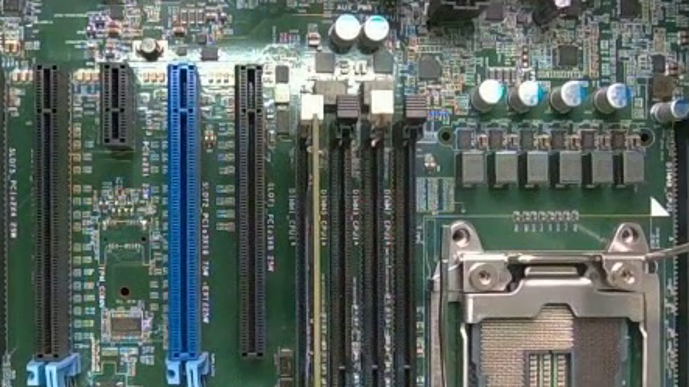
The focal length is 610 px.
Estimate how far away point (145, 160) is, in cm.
19.4
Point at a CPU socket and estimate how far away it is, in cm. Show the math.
Pixel: (551, 333)
Opposite edges: (449, 383), (660, 373)
Size in pixels = √((660 − 449)² + (383 − 373)²) = 211 px
Actual size ≈ 7.0 cm
Distance = focal length × actual size ÷ size in pixels = 610 × 7.0 ÷ 211 = 20.2 cm
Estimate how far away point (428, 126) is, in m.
0.197
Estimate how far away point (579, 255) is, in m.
0.196
